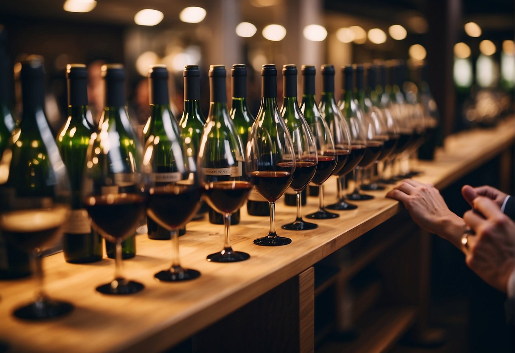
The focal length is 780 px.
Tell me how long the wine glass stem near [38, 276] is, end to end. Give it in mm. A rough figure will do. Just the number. 70
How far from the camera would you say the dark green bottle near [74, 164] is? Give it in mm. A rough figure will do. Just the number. 1232
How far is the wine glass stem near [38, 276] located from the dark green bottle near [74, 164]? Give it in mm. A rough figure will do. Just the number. 284
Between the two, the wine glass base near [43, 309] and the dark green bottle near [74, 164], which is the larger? dark green bottle
